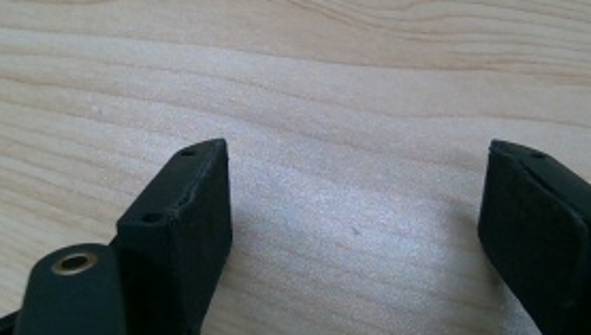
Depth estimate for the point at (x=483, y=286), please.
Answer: 9.9 cm
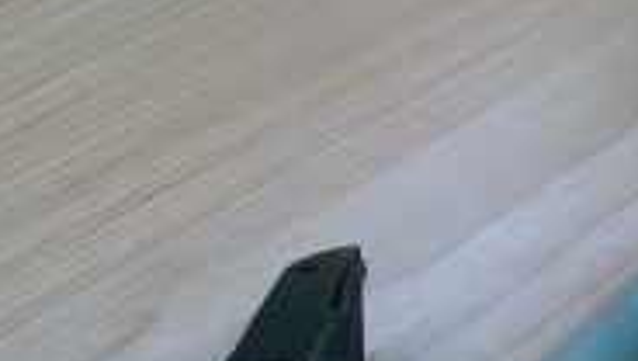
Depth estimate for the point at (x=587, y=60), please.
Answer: 14.2 cm
